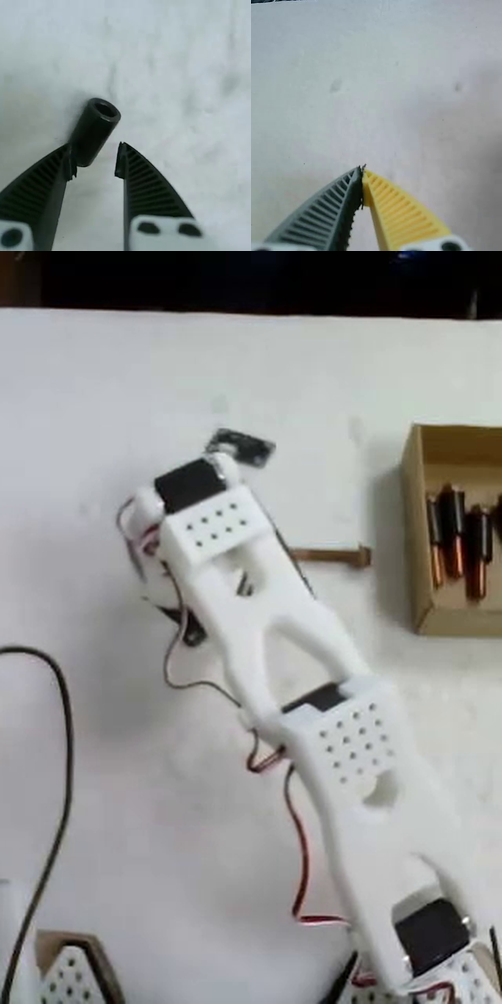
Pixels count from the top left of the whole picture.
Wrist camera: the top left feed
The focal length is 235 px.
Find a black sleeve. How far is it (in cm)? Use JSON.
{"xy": [94, 130], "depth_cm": 11.8}
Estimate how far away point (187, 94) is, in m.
0.12
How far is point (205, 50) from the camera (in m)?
0.12
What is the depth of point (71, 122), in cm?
12.5
